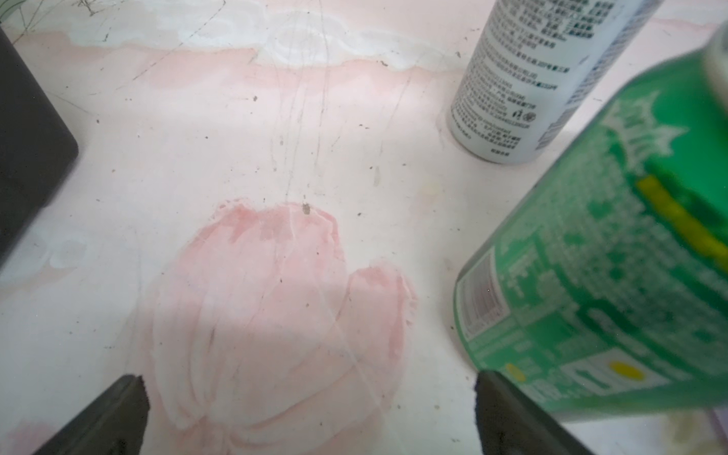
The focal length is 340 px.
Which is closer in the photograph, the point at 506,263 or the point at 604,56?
the point at 506,263

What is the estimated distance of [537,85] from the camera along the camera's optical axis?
0.16 m

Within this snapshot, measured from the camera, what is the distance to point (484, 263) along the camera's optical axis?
13.0cm

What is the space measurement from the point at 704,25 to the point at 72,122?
0.48 metres

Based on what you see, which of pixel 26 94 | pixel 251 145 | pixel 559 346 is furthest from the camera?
pixel 251 145

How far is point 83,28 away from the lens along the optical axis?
222 mm

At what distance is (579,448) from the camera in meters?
0.08

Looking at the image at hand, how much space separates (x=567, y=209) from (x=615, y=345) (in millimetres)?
30

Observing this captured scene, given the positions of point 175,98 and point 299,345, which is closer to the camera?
point 299,345

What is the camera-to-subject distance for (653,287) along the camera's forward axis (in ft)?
0.25

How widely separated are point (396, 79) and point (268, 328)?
0.574 feet

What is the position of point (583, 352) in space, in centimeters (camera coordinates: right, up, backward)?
(5.3, -2.8, -9.8)

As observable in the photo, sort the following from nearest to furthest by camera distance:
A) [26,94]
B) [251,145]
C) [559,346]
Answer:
[559,346]
[26,94]
[251,145]

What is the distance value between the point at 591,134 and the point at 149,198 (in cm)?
18.1

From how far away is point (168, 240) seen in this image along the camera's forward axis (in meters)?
0.16

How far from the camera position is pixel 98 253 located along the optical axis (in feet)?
0.48

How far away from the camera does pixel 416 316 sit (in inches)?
6.26

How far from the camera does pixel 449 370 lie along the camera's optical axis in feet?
0.49

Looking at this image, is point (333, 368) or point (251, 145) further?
point (251, 145)

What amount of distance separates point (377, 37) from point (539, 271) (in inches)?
8.56

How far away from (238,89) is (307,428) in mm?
185

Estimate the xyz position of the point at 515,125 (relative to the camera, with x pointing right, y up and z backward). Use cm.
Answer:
(7.4, 4.8, -18.2)

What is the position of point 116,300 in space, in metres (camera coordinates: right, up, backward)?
(-0.109, -0.030, -0.139)
